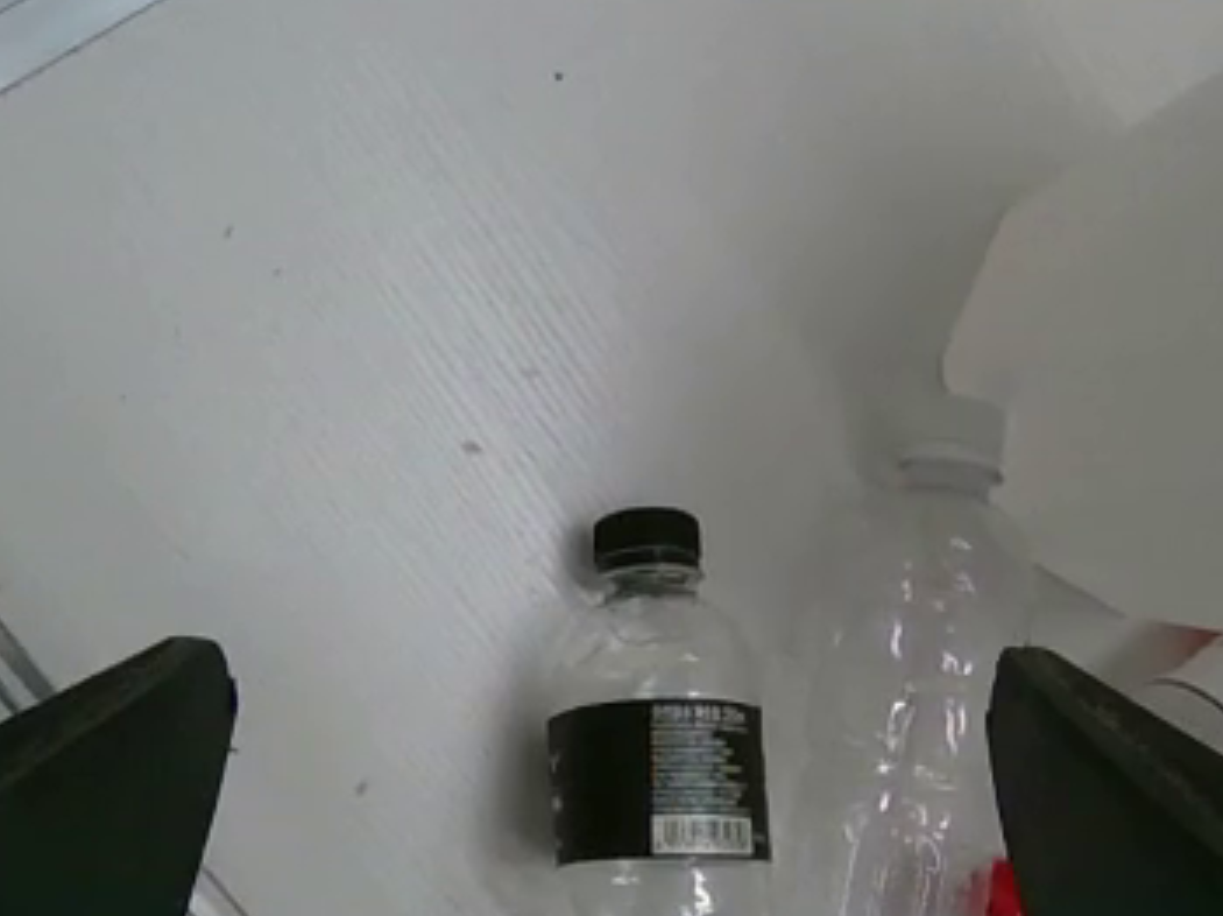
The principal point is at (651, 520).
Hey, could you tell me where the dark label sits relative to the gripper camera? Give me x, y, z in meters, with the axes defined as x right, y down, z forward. (0.002, 0.068, 0.362)
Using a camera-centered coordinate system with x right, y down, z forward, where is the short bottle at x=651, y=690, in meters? (0.000, 0.046, 0.372)
